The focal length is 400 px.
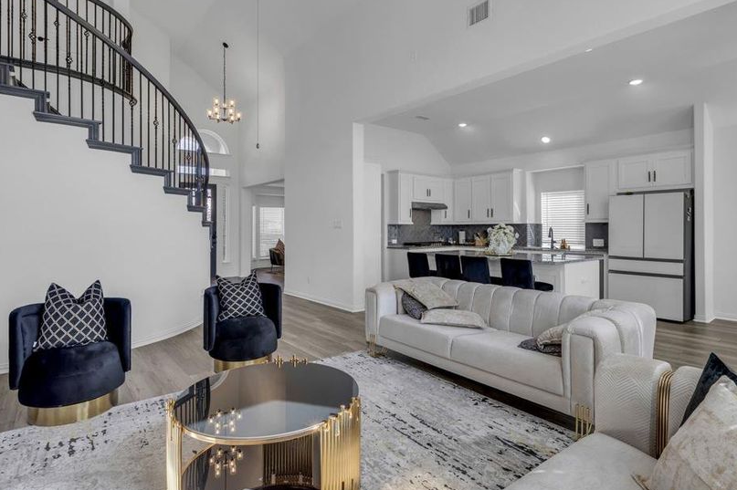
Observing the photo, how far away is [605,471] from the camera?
1394 mm

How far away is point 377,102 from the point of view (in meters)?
5.50

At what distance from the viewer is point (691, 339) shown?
4.55 metres

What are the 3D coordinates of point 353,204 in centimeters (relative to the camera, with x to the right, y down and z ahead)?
(-21, -61, 602)

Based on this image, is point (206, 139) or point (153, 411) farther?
point (206, 139)

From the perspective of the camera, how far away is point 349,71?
600 cm

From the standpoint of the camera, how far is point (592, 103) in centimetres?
598

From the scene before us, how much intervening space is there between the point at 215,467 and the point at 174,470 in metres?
0.38

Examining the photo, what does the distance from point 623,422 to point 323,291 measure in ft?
17.6

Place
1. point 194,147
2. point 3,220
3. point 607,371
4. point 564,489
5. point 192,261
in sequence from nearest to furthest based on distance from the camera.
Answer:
1. point 564,489
2. point 607,371
3. point 3,220
4. point 192,261
5. point 194,147

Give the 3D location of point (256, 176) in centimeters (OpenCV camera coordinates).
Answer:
(-270, -166, 971)

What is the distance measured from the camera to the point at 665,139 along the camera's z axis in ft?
19.6

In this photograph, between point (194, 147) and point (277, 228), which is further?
point (277, 228)

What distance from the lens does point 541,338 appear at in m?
2.74

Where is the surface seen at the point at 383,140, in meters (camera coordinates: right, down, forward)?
(0.28, -1.98, 7.61)

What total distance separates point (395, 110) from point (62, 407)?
4.56 metres

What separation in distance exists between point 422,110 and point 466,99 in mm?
817

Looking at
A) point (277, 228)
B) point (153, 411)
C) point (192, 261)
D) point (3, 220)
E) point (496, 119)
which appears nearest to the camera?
point (153, 411)

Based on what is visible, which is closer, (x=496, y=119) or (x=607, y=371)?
(x=607, y=371)

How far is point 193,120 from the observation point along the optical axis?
9.67 metres

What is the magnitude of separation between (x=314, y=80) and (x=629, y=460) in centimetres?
663

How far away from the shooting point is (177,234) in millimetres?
4837

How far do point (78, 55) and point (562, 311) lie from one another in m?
6.41
